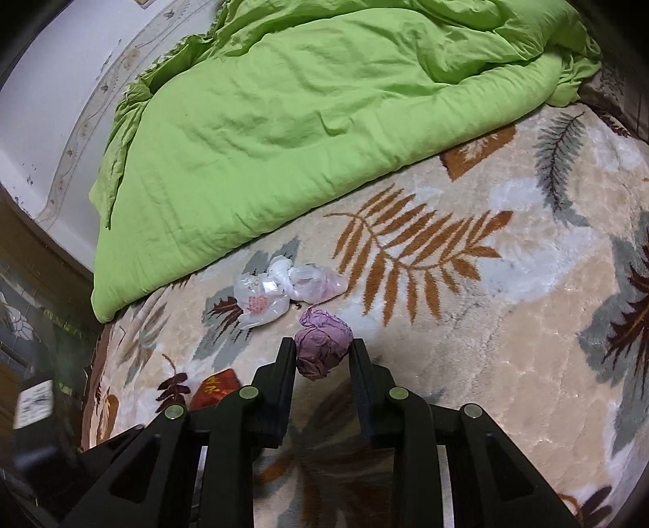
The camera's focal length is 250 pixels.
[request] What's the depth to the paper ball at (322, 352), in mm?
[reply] ~111 millimetres
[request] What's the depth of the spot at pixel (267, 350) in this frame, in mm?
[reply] ~202 millimetres
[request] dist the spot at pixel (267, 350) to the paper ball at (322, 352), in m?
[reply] ~0.106 metres
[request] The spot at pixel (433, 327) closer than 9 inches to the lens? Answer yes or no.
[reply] yes
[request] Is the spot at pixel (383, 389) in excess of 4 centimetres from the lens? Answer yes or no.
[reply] yes
